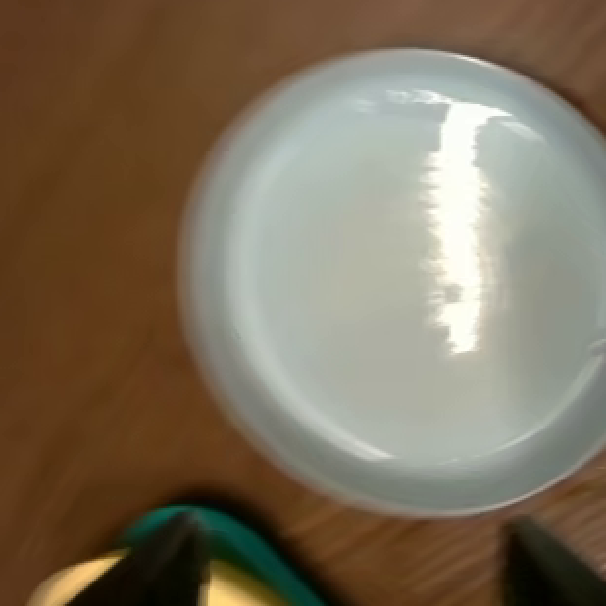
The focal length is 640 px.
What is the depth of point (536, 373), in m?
0.26
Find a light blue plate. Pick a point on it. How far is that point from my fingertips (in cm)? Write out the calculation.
Where the fingertips would meet: at (347, 547), depth ≈ 9.5 cm
Light blue plate: at (418, 275), depth ≈ 26.3 cm
Forward = object depth − fingertip depth = 26.3 − 9.5 = 16.8 cm
Right of the fingertips ≈ 2.9 cm
Down from the fingertips ≈ -5.0 cm
Straight-line distance = √(forward² + right² + down²) = √(16.8² + 2.9² + (-5.0)²) = 17.8 cm
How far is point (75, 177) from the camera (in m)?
0.31
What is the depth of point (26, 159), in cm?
31.3
